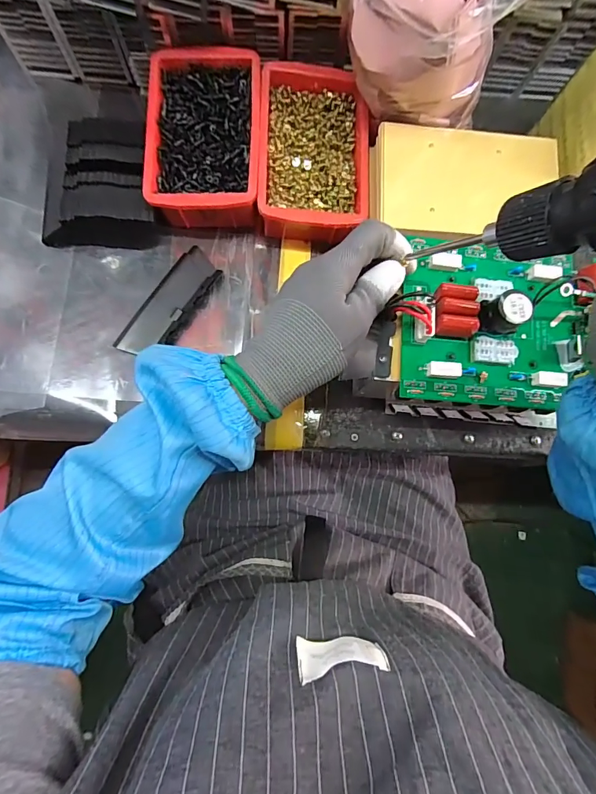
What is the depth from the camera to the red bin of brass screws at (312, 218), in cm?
37.7
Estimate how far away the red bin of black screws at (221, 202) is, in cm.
36.9
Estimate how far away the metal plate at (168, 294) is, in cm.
37.2
